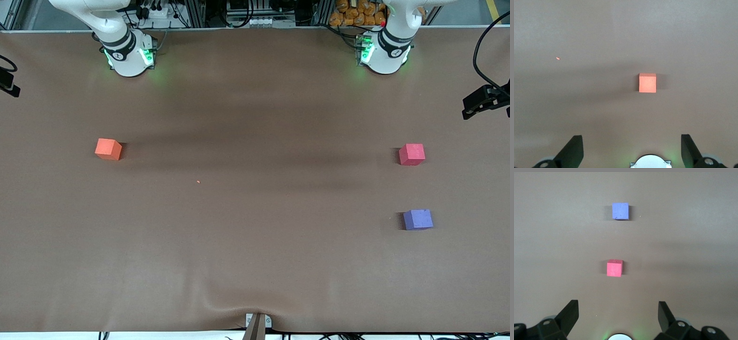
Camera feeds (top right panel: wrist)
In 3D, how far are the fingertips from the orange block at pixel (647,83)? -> about 0.444 m
